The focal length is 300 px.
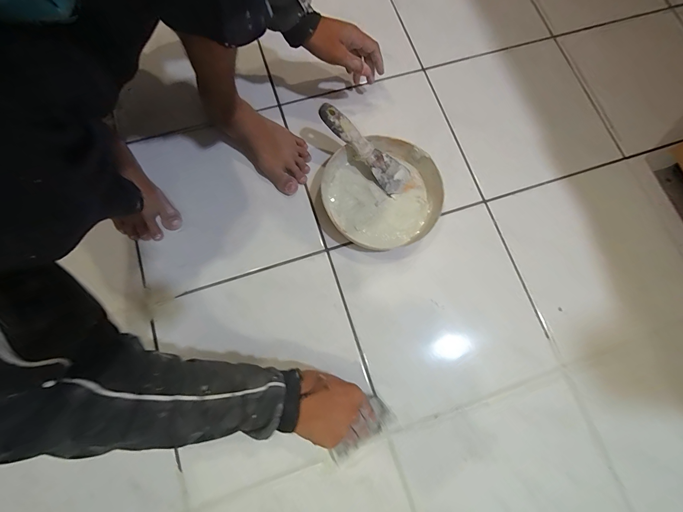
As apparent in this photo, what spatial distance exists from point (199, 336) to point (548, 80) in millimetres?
864

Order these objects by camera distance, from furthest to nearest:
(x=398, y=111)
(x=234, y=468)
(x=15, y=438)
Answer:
(x=398, y=111) > (x=234, y=468) > (x=15, y=438)

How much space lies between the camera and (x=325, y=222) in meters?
0.524

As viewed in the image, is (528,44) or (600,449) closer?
(600,449)

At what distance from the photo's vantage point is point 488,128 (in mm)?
602

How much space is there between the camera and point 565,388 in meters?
0.468

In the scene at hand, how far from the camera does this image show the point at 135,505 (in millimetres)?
411

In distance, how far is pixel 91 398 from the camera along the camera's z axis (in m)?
0.256

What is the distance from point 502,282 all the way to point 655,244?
12.52 inches

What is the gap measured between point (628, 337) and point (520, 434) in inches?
9.47

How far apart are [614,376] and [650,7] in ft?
2.702

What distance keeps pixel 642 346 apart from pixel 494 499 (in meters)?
0.336

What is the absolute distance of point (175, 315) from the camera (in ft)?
1.577

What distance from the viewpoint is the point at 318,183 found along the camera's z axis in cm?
54.7

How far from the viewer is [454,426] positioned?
18.03 inches

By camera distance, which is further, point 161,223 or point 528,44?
point 528,44

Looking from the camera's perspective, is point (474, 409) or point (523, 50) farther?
point (523, 50)

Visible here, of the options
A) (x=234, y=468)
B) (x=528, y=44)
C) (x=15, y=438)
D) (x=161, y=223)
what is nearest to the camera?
(x=15, y=438)

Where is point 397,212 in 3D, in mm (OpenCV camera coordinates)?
(98, -76, 525)

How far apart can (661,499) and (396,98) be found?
2.483ft

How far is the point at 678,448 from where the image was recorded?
0.441 meters

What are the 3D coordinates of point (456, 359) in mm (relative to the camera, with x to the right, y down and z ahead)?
(182, 164, 480)

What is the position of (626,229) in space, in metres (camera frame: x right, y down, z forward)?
(0.556, -0.051, 0.586)
